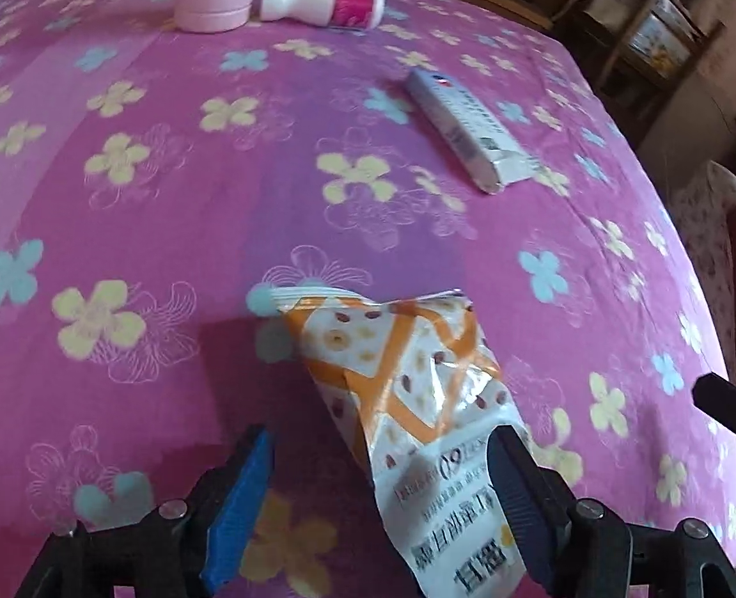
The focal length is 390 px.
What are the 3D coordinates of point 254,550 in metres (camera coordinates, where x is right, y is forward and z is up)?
(-0.039, 0.108, -0.083)

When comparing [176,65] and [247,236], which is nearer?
[247,236]

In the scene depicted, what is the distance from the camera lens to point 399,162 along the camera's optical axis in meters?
0.23

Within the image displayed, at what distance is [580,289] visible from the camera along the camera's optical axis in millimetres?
224

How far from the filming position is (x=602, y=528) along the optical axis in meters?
0.06

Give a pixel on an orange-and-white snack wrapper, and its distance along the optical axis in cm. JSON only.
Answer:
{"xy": [416, 403], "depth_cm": 12.4}

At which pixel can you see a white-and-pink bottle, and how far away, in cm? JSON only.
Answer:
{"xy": [325, 3], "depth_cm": 27.4}

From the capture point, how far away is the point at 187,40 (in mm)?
242

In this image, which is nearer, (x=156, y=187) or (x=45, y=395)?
(x=45, y=395)

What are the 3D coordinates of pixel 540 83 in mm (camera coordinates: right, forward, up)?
(216, 413, 281)

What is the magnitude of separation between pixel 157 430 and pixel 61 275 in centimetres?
8.3

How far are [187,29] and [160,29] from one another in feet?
0.10

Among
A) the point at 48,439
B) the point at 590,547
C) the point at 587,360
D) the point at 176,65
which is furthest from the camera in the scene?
the point at 176,65

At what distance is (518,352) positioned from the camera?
0.600 ft

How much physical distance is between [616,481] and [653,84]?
5.318 feet

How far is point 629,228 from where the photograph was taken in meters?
0.30

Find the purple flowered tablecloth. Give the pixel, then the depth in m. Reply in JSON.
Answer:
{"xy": [122, 211], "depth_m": 0.155}

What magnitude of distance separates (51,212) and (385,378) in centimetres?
17.6

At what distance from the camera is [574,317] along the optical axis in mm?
210

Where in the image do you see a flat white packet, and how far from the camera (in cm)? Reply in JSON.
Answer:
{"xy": [465, 128], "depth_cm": 23.8}

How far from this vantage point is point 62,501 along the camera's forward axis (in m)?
0.09

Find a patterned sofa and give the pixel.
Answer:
[710, 217]
